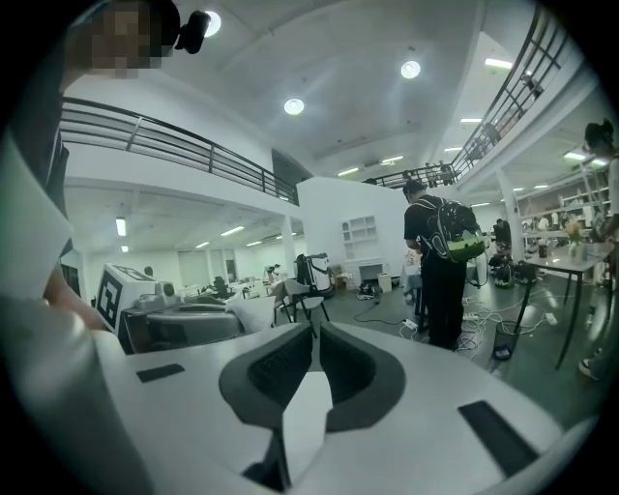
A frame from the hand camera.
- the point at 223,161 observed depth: 354.4 centimeters
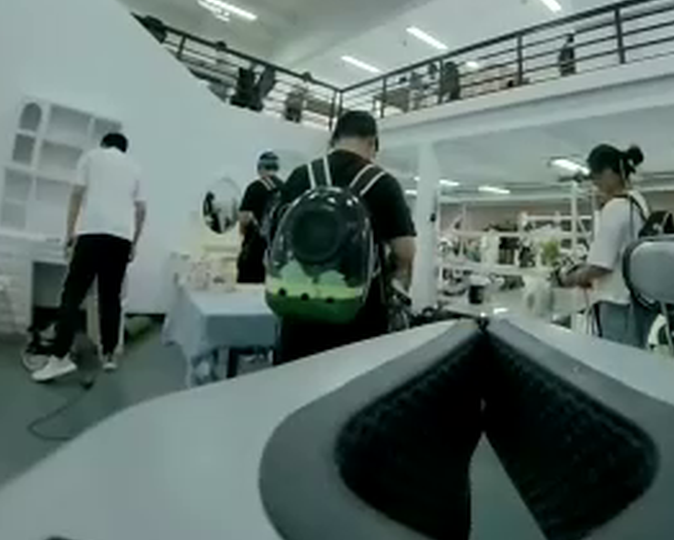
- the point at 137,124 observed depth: 482.3 centimeters
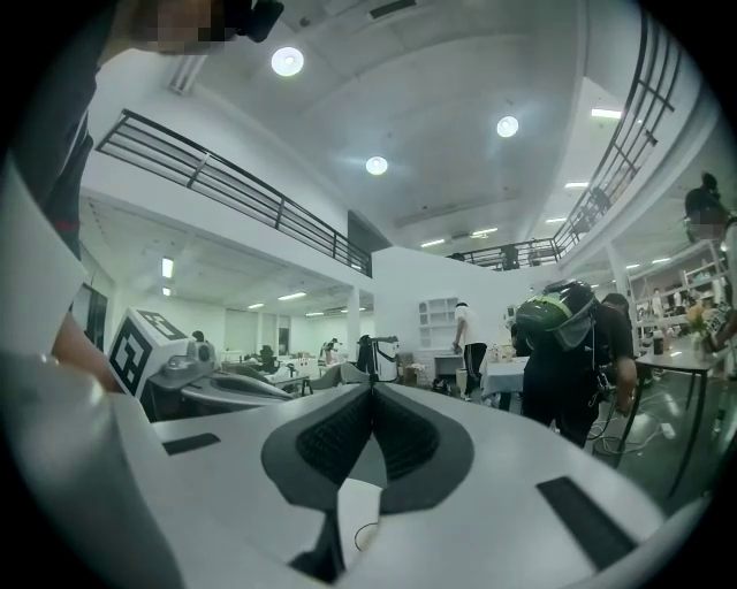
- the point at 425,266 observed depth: 552.8 centimeters
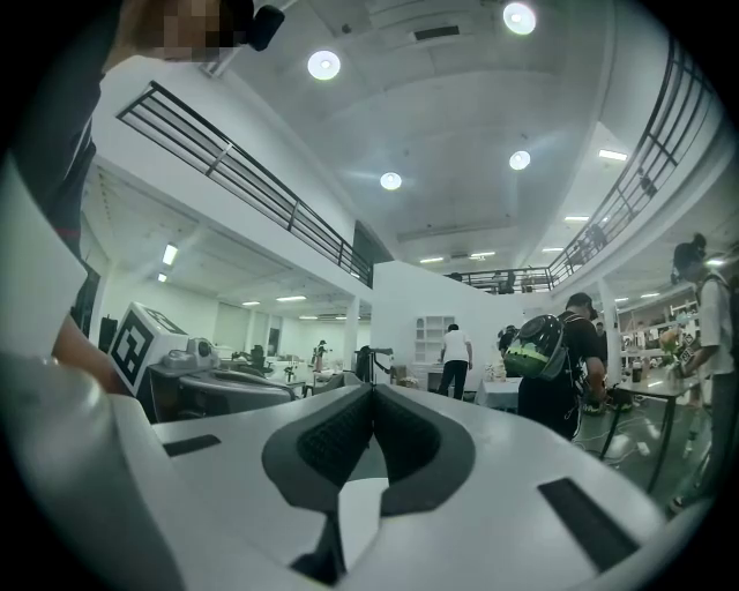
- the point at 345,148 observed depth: 455.8 centimeters
